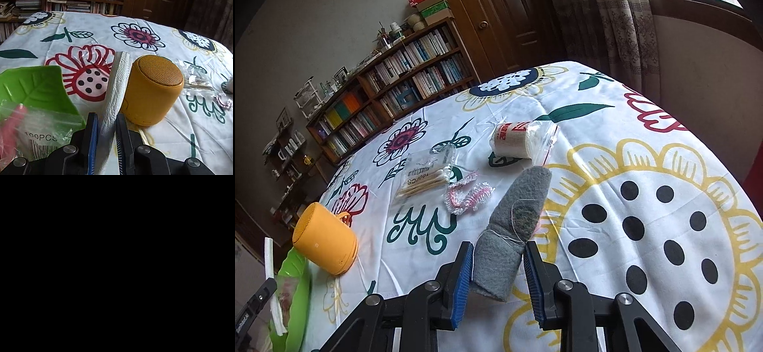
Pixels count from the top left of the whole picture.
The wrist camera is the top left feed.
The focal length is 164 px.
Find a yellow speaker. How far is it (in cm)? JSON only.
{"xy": [151, 90], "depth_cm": 17.5}
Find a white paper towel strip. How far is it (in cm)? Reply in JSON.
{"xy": [117, 97], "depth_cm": 12.6}
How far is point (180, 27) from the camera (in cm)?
181.2
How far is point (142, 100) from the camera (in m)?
0.19
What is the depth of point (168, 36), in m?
0.48
